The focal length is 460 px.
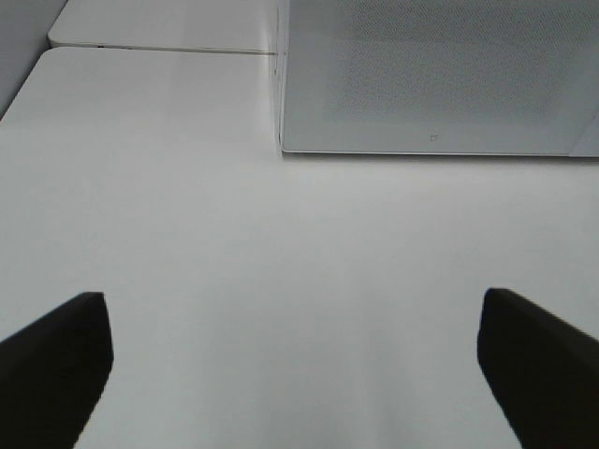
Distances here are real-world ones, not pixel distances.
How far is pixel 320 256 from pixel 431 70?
0.21 m

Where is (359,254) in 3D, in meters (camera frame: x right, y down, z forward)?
(0.060, 0.049, 0.443)

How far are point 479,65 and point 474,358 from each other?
0.890ft

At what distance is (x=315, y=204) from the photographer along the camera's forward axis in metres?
0.48

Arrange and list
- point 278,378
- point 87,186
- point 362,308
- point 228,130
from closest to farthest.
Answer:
point 278,378
point 362,308
point 87,186
point 228,130

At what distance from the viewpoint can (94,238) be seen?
0.44 meters

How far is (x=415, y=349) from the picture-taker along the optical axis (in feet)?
1.25

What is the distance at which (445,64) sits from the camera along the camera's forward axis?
1.465ft

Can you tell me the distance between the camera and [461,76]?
457 millimetres

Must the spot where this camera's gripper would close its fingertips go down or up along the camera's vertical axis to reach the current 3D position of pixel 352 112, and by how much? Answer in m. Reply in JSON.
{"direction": "up", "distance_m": 0.128}

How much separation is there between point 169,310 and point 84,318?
30.1cm

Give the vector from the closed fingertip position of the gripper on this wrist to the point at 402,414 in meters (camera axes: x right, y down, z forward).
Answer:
(0.078, 0.124, 0.223)

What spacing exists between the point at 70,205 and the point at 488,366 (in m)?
0.45

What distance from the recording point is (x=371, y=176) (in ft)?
1.71

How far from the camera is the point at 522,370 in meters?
0.10

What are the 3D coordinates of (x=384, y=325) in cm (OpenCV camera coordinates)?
(7.3, 10.3, 39.3)

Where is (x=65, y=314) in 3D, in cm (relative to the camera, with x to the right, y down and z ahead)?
(-5.1, 2.4, 10.2)

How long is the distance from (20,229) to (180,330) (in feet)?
0.65

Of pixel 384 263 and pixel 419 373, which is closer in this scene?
pixel 419 373

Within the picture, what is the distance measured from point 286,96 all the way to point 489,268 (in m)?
0.26

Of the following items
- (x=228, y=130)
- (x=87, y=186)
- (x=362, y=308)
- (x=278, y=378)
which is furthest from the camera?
(x=228, y=130)

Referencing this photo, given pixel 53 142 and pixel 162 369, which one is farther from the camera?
pixel 53 142

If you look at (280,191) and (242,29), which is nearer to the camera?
(280,191)

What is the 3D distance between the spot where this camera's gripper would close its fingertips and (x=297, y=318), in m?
0.28

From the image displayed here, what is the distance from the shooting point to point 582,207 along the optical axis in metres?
0.50

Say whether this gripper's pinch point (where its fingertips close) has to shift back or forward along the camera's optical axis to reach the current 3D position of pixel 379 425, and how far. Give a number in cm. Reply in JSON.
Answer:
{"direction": "forward", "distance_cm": 21.7}

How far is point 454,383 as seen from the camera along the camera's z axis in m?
0.36
